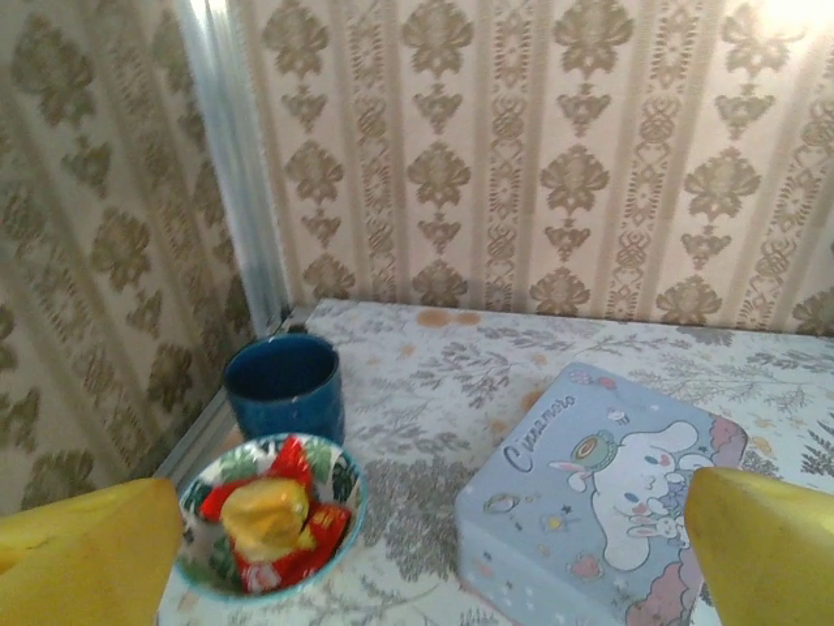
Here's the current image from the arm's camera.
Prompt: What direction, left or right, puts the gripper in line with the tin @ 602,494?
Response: right

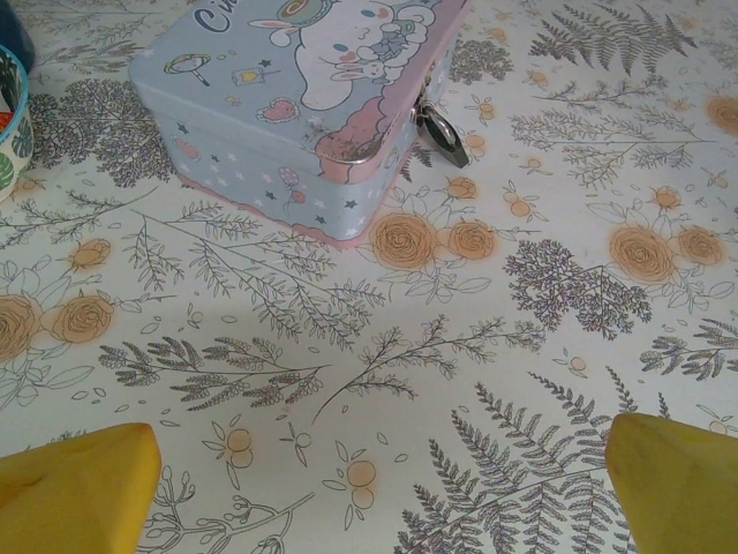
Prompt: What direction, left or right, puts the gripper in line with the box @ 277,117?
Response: left

